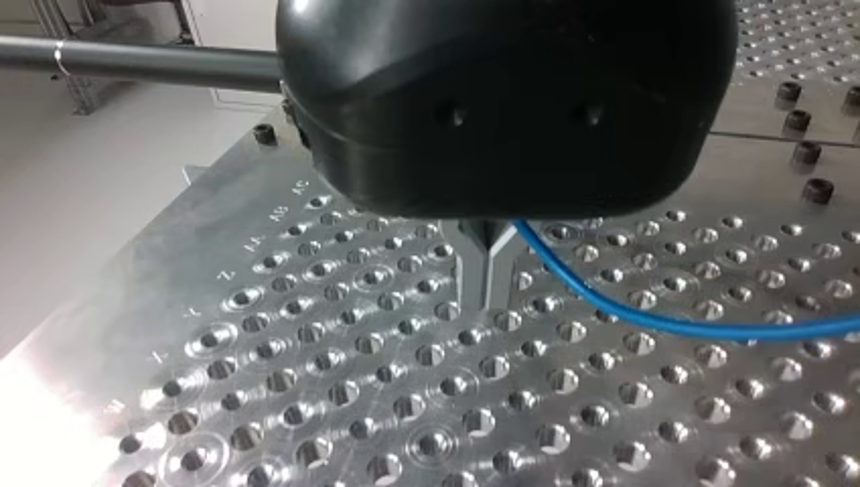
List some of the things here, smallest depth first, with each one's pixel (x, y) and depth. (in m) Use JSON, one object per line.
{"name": "black socket head bolt", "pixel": [820, 191], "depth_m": 0.234}
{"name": "black socket head bolt", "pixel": [806, 153], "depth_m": 0.257}
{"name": "black socket head bolt", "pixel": [800, 120], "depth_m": 0.277}
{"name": "black socket head bolt", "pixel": [264, 134], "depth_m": 0.296}
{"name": "black socket head bolt", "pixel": [787, 92], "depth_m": 0.300}
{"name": "white cabinet", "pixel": [213, 23], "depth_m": 1.690}

